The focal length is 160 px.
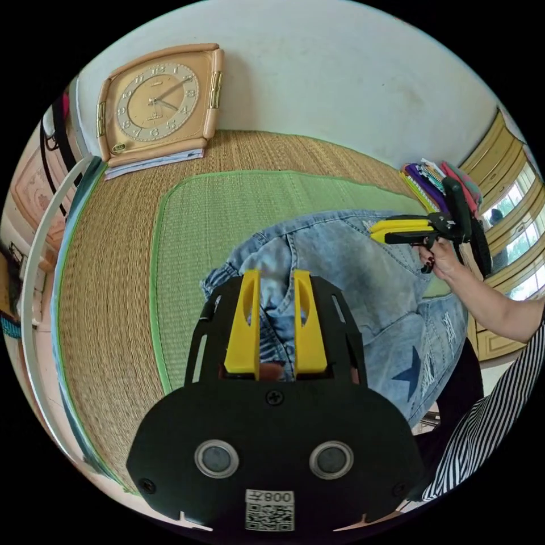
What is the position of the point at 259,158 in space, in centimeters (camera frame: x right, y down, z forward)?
(-4.9, -35.3, 38.8)

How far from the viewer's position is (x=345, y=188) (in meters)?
0.427

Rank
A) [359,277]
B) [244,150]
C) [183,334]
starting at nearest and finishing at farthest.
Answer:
1. [183,334]
2. [359,277]
3. [244,150]

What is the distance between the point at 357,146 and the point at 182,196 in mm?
855

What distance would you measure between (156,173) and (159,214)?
0.571ft

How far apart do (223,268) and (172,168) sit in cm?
35.4

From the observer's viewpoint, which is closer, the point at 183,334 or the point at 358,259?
the point at 183,334

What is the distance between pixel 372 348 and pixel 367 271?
0.159m

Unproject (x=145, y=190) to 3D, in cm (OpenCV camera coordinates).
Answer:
(-31.5, -21.3, 27.1)

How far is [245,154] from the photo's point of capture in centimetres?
38.1

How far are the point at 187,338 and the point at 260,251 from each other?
0.579ft

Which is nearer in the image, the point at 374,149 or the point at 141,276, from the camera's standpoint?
the point at 141,276

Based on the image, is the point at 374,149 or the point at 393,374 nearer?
the point at 393,374

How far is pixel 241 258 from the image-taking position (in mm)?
243

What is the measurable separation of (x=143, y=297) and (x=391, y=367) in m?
0.470

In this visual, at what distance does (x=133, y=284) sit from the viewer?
0.207m

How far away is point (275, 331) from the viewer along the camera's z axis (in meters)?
0.221

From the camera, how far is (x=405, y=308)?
0.280 metres

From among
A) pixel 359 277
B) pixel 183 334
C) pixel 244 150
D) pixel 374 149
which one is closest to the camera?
pixel 183 334

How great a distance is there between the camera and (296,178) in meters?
0.381

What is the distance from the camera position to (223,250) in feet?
0.875

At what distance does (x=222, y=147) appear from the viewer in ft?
1.235

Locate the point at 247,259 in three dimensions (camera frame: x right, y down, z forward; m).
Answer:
(-0.044, -0.029, 0.242)
